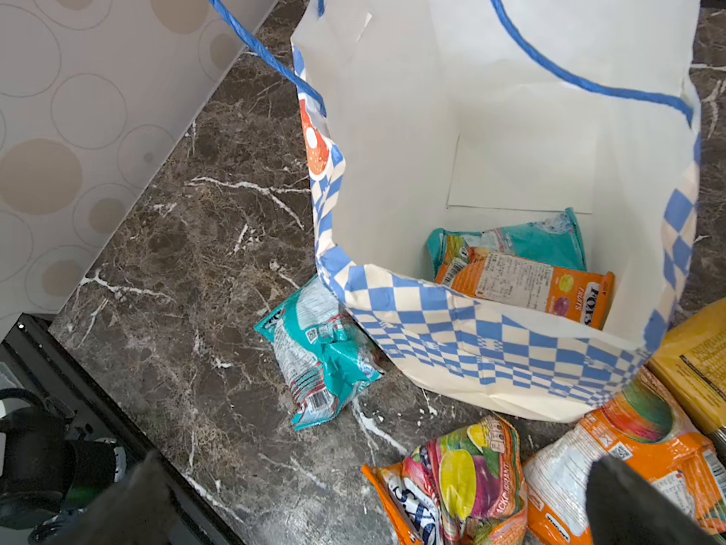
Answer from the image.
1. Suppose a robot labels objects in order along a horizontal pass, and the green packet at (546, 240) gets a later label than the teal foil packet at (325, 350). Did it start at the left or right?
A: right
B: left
B
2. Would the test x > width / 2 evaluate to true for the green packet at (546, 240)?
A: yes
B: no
A
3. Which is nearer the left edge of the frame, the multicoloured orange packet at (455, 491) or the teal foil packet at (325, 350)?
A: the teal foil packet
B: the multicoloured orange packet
A
